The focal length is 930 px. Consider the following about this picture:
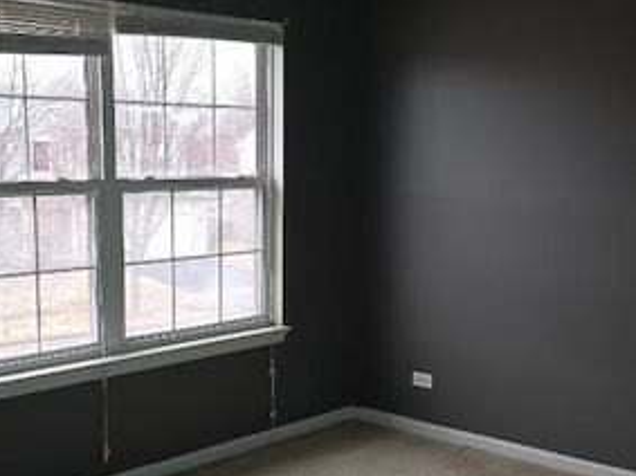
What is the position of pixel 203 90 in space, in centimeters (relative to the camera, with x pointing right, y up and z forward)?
(-53, 67, 429)

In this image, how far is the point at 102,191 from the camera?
3.83 metres

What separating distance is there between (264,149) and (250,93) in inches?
10.9

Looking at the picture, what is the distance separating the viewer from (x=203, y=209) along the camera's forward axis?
4.34m

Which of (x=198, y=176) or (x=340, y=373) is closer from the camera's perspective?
(x=198, y=176)

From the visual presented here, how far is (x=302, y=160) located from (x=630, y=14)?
1.60 metres

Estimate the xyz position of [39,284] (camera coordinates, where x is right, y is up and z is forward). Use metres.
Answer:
(-1.12, -0.18, 3.66)

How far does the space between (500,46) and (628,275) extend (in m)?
1.21

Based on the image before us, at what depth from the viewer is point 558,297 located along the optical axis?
436cm

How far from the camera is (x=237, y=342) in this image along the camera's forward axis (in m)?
4.40

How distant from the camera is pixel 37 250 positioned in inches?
143

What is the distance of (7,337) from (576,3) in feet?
9.17

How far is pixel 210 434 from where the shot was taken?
4.34 metres

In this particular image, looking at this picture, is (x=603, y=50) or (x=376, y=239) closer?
(x=603, y=50)

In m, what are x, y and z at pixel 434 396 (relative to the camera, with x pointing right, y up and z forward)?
(0.59, -0.82, 4.80)

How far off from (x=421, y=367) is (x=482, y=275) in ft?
1.98

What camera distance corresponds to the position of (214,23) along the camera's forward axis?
4239 mm

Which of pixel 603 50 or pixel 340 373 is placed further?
pixel 340 373

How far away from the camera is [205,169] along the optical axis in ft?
14.2

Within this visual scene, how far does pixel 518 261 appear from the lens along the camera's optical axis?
4.47m

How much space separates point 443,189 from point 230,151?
1084 mm
